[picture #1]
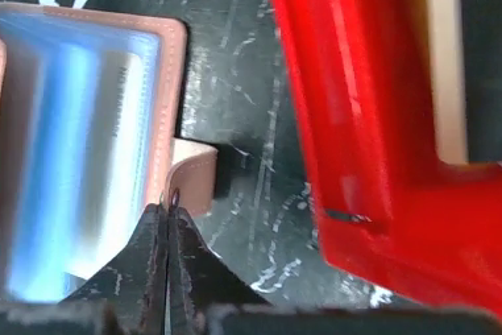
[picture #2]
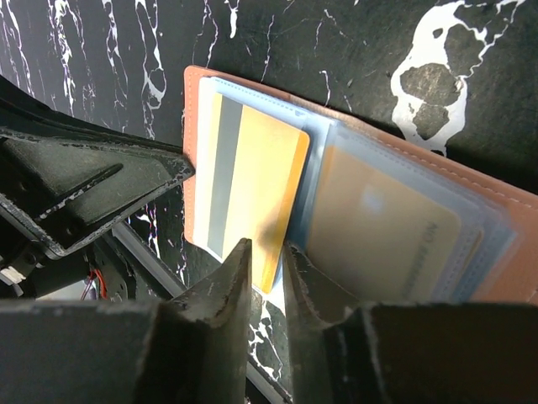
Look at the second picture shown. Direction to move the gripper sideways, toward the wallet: right.
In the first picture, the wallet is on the left.
